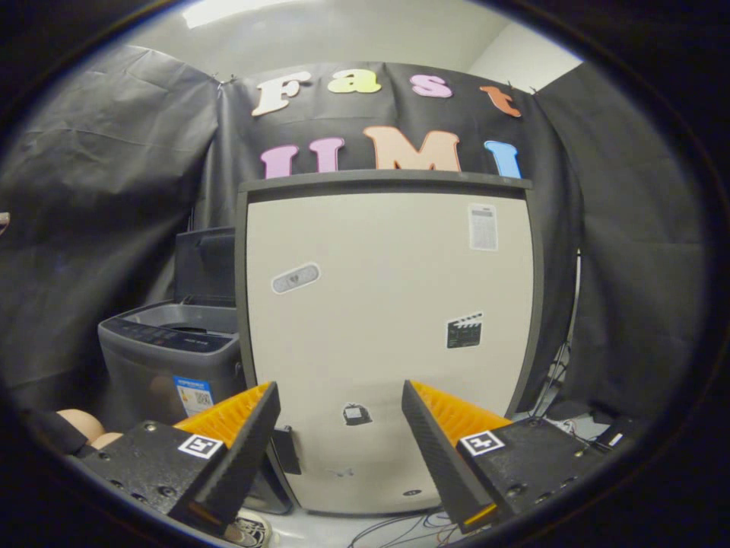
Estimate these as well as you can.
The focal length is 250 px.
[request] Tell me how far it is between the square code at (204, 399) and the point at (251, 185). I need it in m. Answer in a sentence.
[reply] The real-world distance between the square code at (204, 399) and the point at (251, 185) is approximately 0.348 meters.
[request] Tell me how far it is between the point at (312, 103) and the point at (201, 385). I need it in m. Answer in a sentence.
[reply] The real-world distance between the point at (312, 103) and the point at (201, 385) is approximately 1.058 meters.
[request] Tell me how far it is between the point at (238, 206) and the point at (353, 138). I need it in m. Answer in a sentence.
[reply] The real-world distance between the point at (238, 206) and the point at (353, 138) is approximately 0.646 meters.
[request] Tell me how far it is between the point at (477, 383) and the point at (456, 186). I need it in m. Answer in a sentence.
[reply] The real-world distance between the point at (477, 383) and the point at (456, 186) is approximately 0.270 meters.
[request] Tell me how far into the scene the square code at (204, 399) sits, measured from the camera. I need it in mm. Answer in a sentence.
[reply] From the lens, the square code at (204, 399) is about 263 millimeters away.
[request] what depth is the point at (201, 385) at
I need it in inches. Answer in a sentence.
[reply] The point at (201, 385) sits 10.4 inches from the camera.
